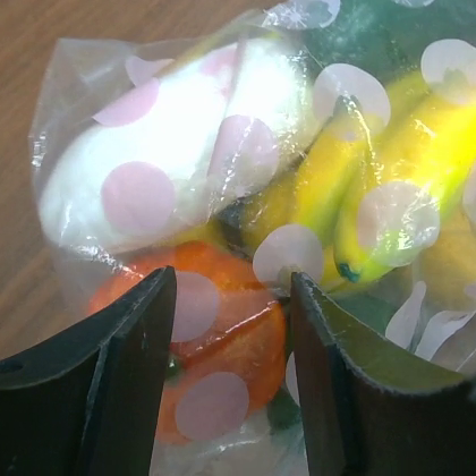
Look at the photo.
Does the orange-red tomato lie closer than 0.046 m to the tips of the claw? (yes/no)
Yes.
